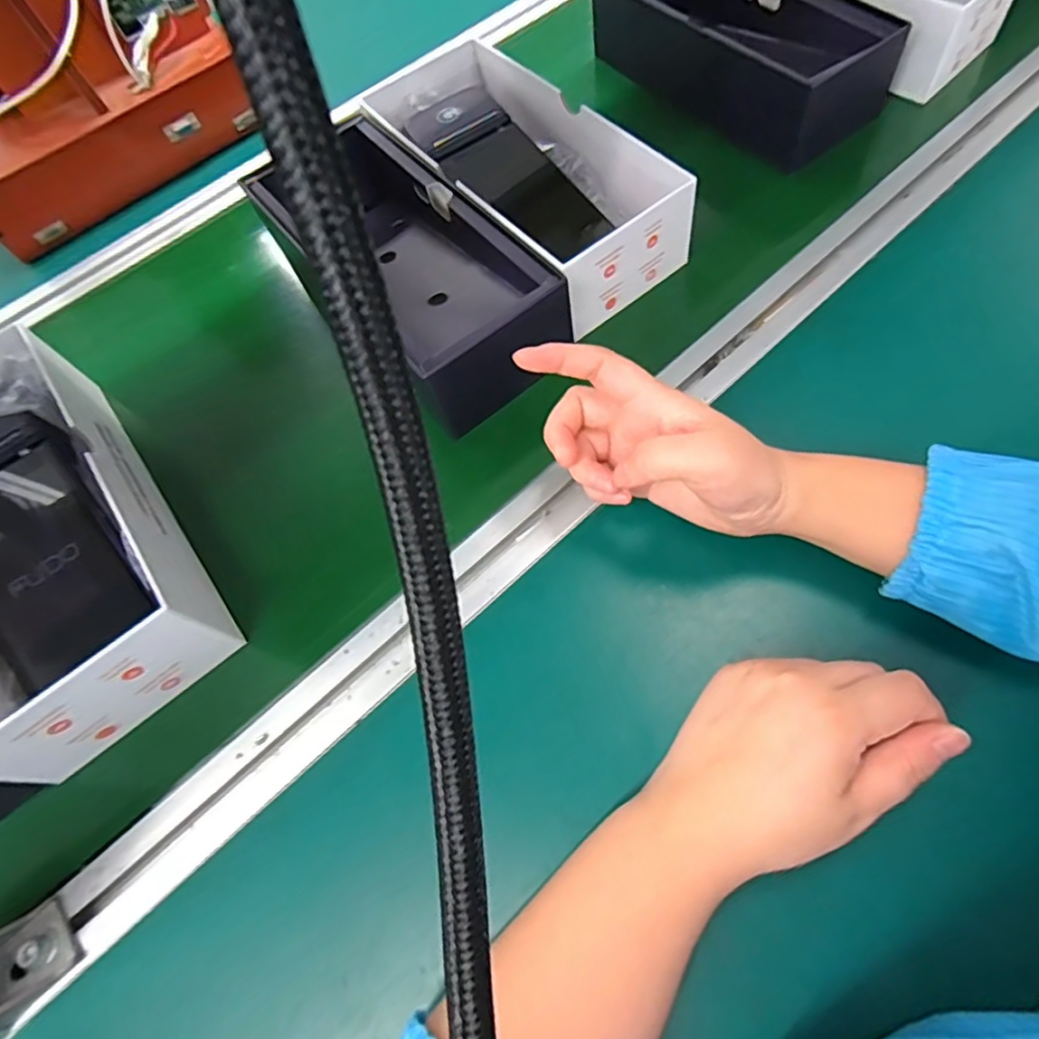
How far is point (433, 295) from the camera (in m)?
0.41
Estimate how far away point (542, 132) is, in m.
0.44
